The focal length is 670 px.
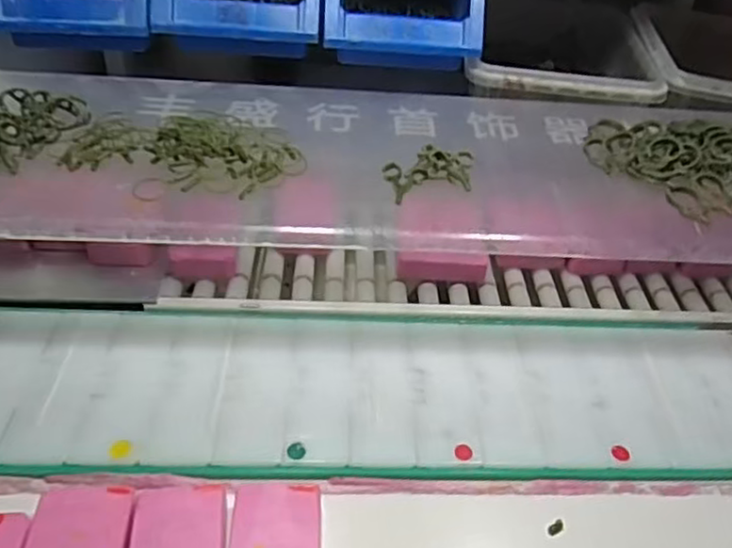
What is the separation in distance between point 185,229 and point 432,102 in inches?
8.63

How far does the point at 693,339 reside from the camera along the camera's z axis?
46.6 centimetres

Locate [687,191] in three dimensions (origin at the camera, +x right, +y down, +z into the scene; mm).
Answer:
(215, -55, 433)

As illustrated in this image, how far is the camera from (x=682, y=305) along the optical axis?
512mm

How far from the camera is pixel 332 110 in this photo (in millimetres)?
486

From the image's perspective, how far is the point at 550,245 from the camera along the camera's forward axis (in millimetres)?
393

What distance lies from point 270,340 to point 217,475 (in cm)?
9.9

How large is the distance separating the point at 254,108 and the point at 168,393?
20.6 centimetres

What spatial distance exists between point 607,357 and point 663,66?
26.6 centimetres

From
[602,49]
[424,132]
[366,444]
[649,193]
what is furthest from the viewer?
[602,49]

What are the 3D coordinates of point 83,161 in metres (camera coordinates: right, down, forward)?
(-0.174, -0.070, 0.422)

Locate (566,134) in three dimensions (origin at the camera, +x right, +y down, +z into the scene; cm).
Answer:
(14.9, -10.4, 48.4)

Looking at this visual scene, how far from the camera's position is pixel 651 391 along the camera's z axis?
1.402 feet

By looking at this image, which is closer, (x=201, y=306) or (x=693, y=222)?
(x=693, y=222)

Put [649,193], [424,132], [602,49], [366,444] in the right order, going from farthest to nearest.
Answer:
[602,49], [424,132], [649,193], [366,444]

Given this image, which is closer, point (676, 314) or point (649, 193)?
point (649, 193)

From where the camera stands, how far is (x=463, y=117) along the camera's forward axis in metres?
0.492

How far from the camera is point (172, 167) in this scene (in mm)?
420

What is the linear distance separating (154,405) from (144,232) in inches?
3.99

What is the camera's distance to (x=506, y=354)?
445 millimetres

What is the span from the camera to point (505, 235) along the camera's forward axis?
0.397 metres

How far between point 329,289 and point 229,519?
19.7cm

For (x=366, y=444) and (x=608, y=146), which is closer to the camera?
(x=366, y=444)
